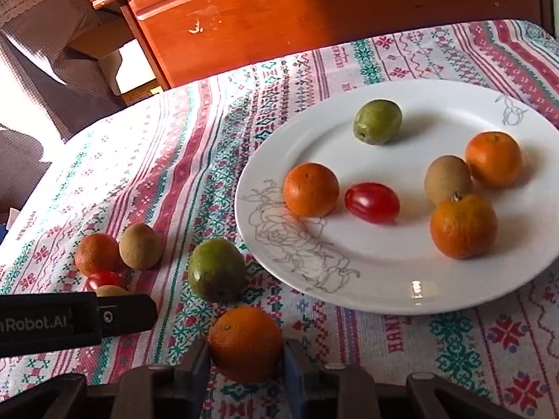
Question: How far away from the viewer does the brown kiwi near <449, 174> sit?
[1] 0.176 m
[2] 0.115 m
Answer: 1

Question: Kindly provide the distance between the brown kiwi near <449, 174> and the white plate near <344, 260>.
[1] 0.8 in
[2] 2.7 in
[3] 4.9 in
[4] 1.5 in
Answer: 2

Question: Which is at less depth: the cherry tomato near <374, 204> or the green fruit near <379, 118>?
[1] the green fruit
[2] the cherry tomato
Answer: 2

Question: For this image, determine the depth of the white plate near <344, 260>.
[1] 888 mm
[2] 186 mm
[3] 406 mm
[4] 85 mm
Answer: 2

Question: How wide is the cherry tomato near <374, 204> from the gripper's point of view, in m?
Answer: 0.020 m

